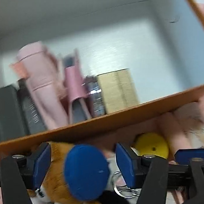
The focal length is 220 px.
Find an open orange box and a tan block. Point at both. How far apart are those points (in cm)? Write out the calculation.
Open orange box: pixel (193, 6), depth ≈ 26.9 cm
Tan block: pixel (117, 90), depth ≈ 27.9 cm
Offset in the image plane ≈ 16.5 cm
Depth offset = 27.9 - 26.9 = 1.0 cm
Straight-line distance = sqrt(offset in the image plane^2 + depth offset^2) = sqrt(16.5^2 + 1.0^2) = 16.5 cm
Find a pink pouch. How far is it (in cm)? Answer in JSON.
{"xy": [42, 74], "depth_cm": 25.7}
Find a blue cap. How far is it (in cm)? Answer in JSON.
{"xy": [86, 172], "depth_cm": 17.5}
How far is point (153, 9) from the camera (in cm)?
38.9
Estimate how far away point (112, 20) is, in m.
0.383
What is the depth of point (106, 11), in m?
0.389
